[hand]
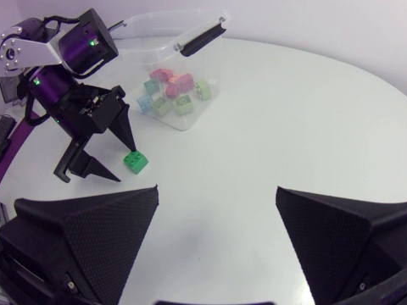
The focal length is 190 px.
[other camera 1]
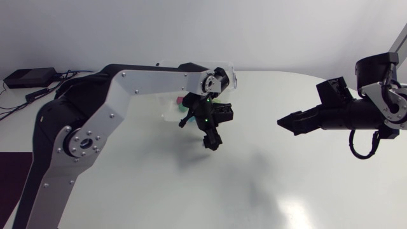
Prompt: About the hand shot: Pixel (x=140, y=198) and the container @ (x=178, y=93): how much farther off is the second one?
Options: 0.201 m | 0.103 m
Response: 0.201 m

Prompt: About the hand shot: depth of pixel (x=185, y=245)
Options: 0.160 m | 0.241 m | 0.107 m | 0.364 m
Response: 0.241 m

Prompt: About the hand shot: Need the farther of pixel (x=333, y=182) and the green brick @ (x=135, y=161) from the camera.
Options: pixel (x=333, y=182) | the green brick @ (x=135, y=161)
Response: the green brick @ (x=135, y=161)

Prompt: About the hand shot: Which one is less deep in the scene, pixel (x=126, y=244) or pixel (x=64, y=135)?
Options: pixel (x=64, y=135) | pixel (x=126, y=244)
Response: pixel (x=126, y=244)

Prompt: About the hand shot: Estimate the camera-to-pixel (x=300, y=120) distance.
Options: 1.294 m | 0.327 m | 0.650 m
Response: 0.327 m

